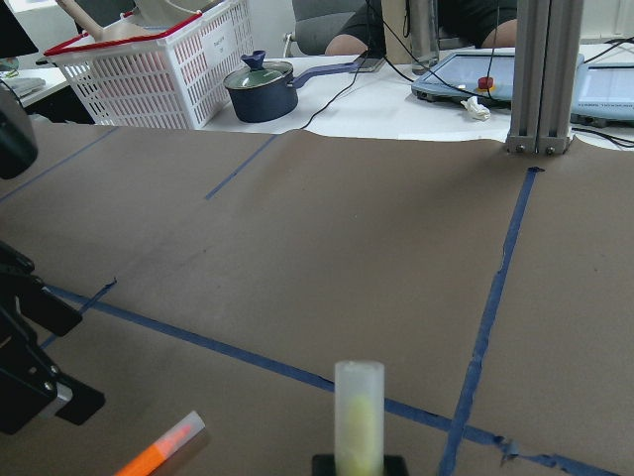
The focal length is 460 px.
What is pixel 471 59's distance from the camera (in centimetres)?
105.4

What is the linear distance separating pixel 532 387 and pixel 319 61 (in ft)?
3.88

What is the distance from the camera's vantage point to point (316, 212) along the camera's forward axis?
564mm

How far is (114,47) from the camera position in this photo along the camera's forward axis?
3.209ft

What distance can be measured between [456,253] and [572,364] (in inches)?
5.94

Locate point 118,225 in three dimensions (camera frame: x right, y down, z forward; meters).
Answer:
(-0.280, -0.015, 0.641)

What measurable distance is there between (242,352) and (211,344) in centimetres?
3.5

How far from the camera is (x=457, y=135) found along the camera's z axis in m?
0.85

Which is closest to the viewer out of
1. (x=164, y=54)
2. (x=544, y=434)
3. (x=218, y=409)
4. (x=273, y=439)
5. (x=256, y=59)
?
(x=544, y=434)

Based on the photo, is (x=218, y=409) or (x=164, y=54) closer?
(x=218, y=409)

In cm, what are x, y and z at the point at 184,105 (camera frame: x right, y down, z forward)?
(-30.2, -29.6, 103.7)

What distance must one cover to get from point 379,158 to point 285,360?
0.34 meters

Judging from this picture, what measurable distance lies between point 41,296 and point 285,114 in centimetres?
83.5

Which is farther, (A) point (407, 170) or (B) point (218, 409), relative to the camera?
(A) point (407, 170)

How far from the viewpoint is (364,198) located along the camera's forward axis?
568 mm

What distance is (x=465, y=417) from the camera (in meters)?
0.32

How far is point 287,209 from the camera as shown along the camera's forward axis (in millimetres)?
584

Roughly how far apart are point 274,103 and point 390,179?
1.850ft

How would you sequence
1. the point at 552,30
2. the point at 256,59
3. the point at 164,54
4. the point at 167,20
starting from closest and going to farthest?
the point at 552,30 < the point at 164,54 < the point at 256,59 < the point at 167,20

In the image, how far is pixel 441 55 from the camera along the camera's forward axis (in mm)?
1161

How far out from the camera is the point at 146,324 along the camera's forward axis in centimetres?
46.7

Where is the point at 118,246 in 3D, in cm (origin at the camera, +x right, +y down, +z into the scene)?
(-26.1, 1.3, 59.8)

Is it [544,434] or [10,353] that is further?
[544,434]
